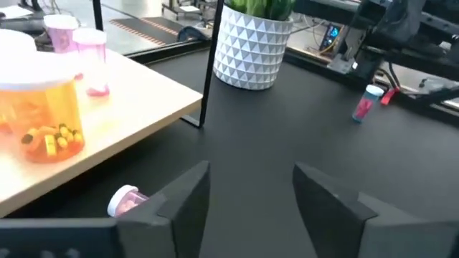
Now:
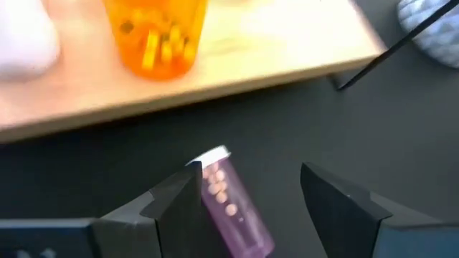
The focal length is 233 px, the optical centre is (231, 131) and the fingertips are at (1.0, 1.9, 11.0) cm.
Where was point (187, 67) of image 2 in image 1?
[81, 144]
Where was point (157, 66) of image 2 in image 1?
[59, 151]
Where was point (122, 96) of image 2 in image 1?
[41, 176]
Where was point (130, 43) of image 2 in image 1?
[32, 148]
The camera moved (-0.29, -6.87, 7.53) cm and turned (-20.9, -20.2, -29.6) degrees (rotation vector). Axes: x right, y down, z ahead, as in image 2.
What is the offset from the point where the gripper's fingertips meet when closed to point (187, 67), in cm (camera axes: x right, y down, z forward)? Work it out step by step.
In image 1: (81, 144)
Lens distortion: small
With the camera's turn undone = (81, 144) rotated by (20.9, 20.2, 29.6) degrees = (201, 10)
Shift in y = 10 - 67 = -57 px
Pixels from centre = 10 - 131 = -121 px
Depth = (focal length * move down - pixels from centre * move ahead) / shift = (233 * (-6.87) - (-121) * 7.53) / (-57) = (-1600.71 - (-911.13)) / (-57) = -689.58 / (-57) = 12.1 cm
Right of the camera = (x - centre x) * depth / focal length = (187 - 231) * 12.1 / 233 = -2.3 cm
Down from the camera = (y - centre y) * depth / focal length = (67 - 131) * 12.1 / 233 = -3.3 cm
From the fingertips = (right, down, depth) - fingertips = (-2.3, -3.3, 12.1) - (1.0, 1.9, 11.0) = (-3.3, -5.2, 1.1) cm
Between the fingers? no
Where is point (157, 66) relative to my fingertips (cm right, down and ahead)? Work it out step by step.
In image 1: (59, 151)
Lens distortion: small
With the camera's turn undone = (59, 151) rotated by (20.9, 20.2, 29.6) degrees = (183, 8)
Shift in y = 8 - 66 = -58 px
Pixels from centre = 8 - 131 = -123 px
Depth = (focal length * move down - pixels from centre * move ahead) / shift = (233 * (-6.87) - (-123) * 7.53) / (-58) = (-1600.71 - (-926.19)) / (-58) = -674.52 / (-58) = 11.6 cm
Right of the camera = (x - centre x) * depth / focal length = (157 - 231) * 11.6 / 233 = -3.7 cm
Down from the camera = (y - centre y) * depth / focal length = (66 - 131) * 11.6 / 233 = -3.2 cm
From the fingertips = (right, down, depth) - fingertips = (-3.7, -3.2, 11.6) - (1.0, 1.9, 11.0) = (-4.7, -5.1, 0.6) cm
Between the fingers? no
